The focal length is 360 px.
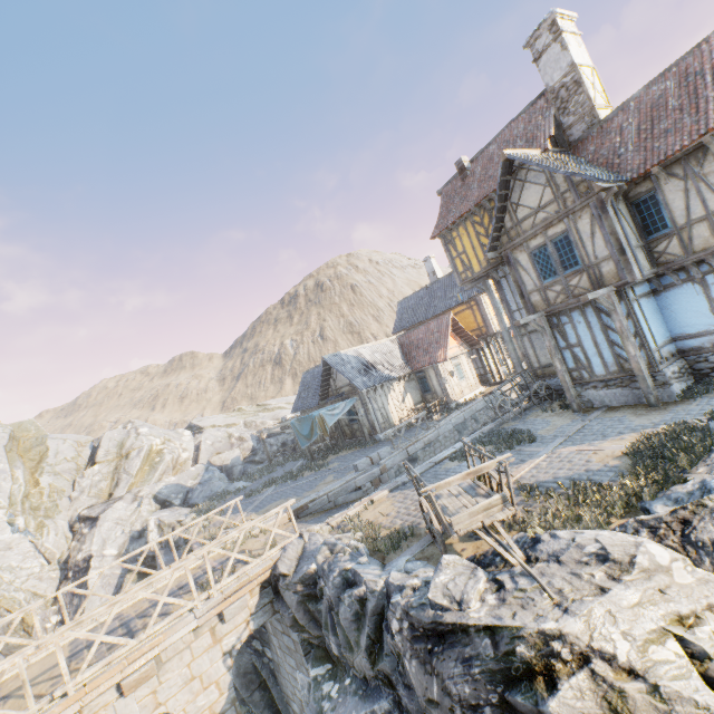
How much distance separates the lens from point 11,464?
2366cm

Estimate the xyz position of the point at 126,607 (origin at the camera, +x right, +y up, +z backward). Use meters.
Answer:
(-6.85, -7.45, -10.62)

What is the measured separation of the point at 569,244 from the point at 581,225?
0.71 meters

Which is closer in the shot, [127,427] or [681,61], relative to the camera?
[681,61]

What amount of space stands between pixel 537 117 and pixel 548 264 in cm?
699

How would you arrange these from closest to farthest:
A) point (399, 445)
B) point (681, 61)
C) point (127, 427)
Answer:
point (681, 61)
point (399, 445)
point (127, 427)

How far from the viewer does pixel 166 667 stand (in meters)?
8.23

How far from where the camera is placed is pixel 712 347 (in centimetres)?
1140

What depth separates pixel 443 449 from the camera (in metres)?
19.7

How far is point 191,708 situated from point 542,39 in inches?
962

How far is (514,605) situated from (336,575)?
14.1 ft

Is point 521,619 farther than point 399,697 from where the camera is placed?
No

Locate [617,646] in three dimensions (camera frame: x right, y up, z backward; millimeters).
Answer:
(3135, -3484, -4297)

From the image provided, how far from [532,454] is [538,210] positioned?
875cm

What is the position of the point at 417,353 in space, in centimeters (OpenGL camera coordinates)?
(448, 29, -2630)

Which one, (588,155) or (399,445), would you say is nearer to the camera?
(588,155)

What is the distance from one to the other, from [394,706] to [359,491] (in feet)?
30.9

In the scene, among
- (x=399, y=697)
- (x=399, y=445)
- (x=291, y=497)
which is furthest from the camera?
(x=399, y=445)

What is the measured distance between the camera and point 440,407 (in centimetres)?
2444

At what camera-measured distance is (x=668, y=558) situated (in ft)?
15.8

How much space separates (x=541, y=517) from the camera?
7512 mm

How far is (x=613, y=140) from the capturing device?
495 inches

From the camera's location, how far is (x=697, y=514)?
18.1 feet
